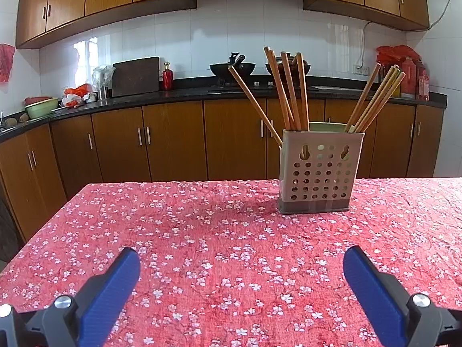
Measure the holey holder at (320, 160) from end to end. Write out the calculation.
Physical size ≈ 15.3 cm
Endpoints: (319, 212), (323, 122)
Apparent size = √((323 - 319)² + (212 - 122)²) = 90 px
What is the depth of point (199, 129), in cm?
143.4
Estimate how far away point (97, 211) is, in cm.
40.9
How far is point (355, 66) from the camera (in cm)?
184.8
